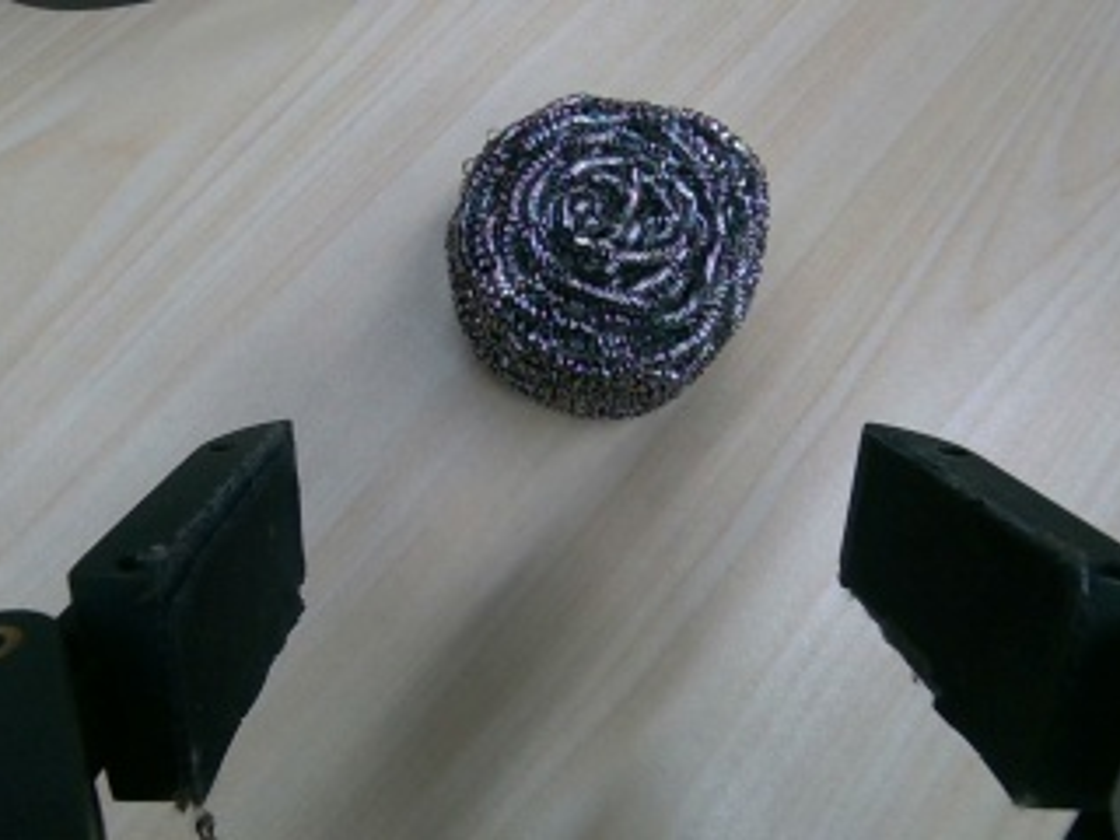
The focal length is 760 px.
<question>distance from camera to the round steel wool scourer? Measure in centimeters. Return JSON.</question>
<answer>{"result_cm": 12.8}</answer>
<question>Looking at the round steel wool scourer, how wide is it? Measure in centimeters. Return JSON.</question>
<answer>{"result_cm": 5.4}</answer>
